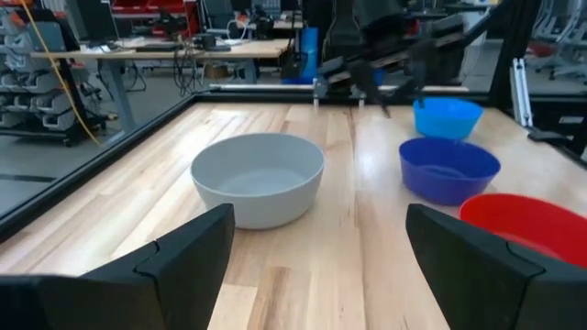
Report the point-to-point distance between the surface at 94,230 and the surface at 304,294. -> About 25.3 cm
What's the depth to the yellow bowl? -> No yellow bowl in view, so I can't say.
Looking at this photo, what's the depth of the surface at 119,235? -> About 33.1 cm
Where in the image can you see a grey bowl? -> 259,176
